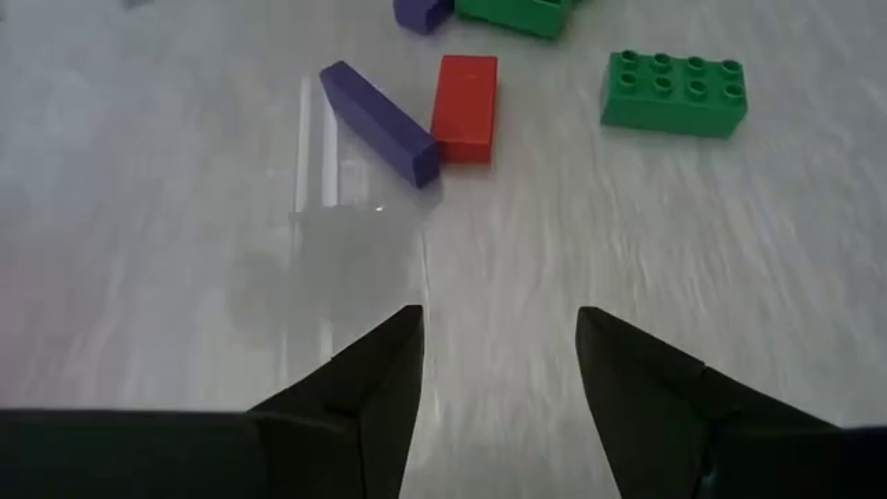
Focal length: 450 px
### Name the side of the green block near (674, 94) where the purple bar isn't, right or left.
Right.

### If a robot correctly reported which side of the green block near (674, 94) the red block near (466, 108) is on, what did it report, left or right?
Left.

